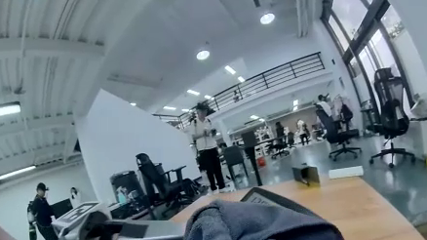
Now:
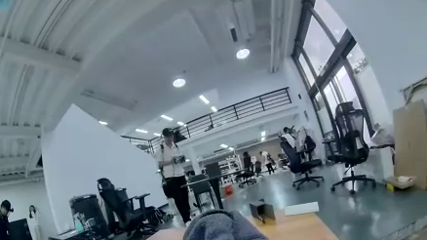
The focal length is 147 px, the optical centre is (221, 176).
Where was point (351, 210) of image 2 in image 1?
[389, 184]
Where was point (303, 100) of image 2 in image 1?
[337, 65]
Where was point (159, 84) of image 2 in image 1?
[183, 59]
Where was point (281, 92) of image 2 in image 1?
[312, 57]
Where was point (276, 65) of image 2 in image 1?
[305, 29]
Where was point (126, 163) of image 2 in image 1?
[159, 140]
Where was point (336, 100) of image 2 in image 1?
[373, 67]
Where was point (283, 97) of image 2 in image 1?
[315, 62]
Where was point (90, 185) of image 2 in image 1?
[128, 162]
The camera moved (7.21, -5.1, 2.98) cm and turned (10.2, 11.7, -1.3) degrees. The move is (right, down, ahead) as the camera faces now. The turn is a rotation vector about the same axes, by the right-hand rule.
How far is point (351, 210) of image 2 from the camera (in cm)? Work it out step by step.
Match in image 1: (389, 184)
Lens distortion: too large to triangulate
Depth by eye ≈ 131.7 cm
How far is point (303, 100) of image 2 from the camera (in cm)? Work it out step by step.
Match in image 1: (337, 65)
Lens distortion: too large to triangulate
Depth by eye ≈ 464.8 cm
